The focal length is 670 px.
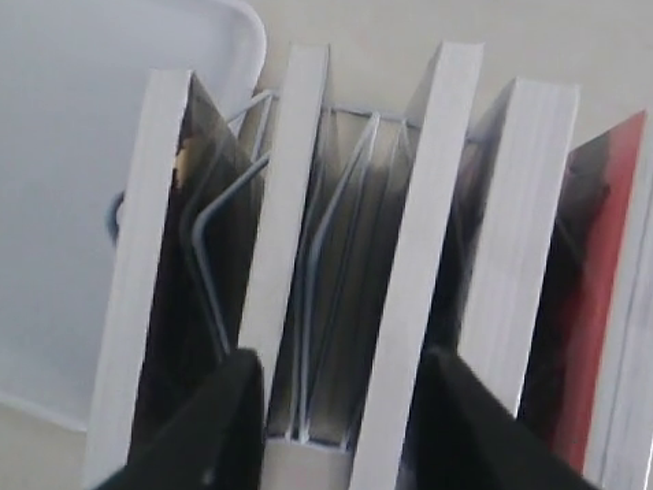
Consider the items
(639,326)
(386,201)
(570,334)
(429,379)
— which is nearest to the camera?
(429,379)

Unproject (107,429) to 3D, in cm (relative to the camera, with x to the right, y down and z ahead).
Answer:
(-5.4, 4.5, 17.0)

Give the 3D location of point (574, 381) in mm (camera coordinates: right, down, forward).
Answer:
(67, 37, 182)

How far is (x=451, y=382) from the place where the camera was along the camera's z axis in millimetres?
102

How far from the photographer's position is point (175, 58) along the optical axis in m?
0.41

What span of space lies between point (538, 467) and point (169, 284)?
0.12 meters

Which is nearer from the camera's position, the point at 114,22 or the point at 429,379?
the point at 429,379

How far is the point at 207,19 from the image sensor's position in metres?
0.41

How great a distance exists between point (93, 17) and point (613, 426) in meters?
0.37

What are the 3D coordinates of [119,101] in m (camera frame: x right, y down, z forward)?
(-0.124, -0.086, 0.407)

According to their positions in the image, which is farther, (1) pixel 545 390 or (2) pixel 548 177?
(1) pixel 545 390

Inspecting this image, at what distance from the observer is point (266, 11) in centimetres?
40.6

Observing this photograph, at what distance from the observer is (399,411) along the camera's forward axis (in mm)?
165

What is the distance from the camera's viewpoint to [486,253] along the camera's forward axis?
16.9 centimetres

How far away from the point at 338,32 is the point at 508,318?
10.96 inches

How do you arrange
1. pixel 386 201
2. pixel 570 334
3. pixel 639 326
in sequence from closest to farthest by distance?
pixel 639 326, pixel 570 334, pixel 386 201

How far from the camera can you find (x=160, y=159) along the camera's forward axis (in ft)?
0.57

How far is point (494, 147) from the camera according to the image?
0.579ft

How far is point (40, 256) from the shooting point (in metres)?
0.40

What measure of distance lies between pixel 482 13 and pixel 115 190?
0.792 ft

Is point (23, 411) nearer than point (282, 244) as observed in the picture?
No

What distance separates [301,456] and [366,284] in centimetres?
10.1

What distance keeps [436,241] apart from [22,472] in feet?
1.05
